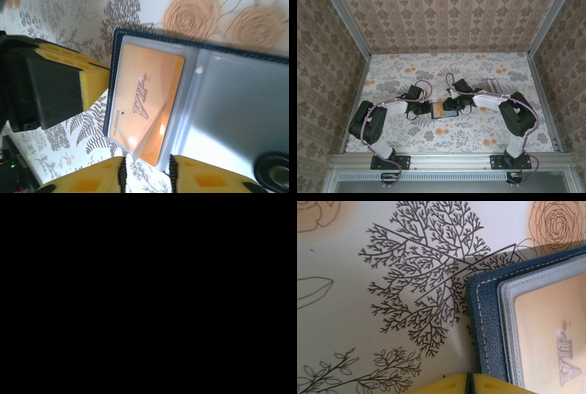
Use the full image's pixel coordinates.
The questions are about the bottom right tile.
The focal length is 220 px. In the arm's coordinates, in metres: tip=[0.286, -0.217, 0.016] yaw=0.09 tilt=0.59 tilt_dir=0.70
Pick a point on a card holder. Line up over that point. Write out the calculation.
Card holder: pixel (486, 319)
Going straight down, the gripper lands at: (468, 381)
Offset right in the image ≈ 0.003 m
Offset up in the image ≈ 0.029 m
Image right, in the arm's axes = (cos(yaw), sin(yaw)) = (cos(0.09), sin(0.09)) = (0.996, 0.090)
Image up, in the arm's axes = (-sin(yaw), cos(yaw)) = (-0.090, 0.996)
Move = offset right × image right + offset up × image up = 0.003 × (0.996, 0.090) + 0.029 × (-0.090, 0.996) = (0.000, 0.029) m
Target = tip + move = (0.286, -0.217) + (0.000, 0.029) = (0.286, -0.188) m
Length of the move = √(0.000² + 0.029²) = 0.029 m
Lined up before moving (within 0.02 m)? 0.029 ≥ 0.02, so no
